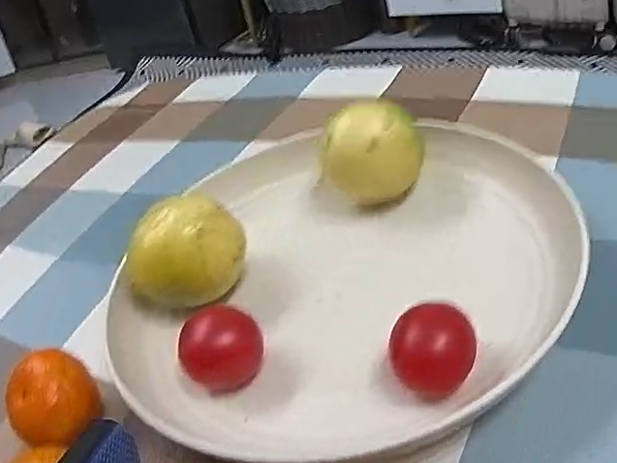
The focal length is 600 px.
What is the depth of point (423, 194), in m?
0.305
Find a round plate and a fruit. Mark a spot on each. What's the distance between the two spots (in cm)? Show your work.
Round plate: pixel (487, 235), depth ≈ 27.3 cm
Fruit: pixel (374, 148), depth ≈ 28.2 cm
Difference in the image plane ≈ 6.8 cm
Depth difference = 28.2 - 27.3 = 0.9 cm
Straight-line distance = √(difference in the image plane² + depth difference²) = √(6.8² + 0.9²) = 6.9 cm
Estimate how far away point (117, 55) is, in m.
2.516
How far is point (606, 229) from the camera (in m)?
0.270
